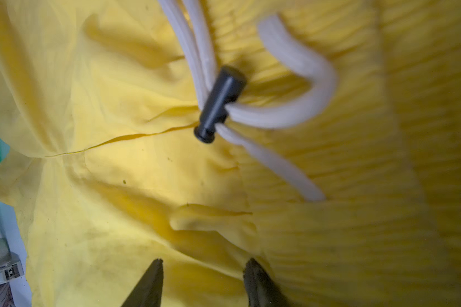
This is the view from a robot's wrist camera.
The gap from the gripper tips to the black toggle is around seven centimetres.
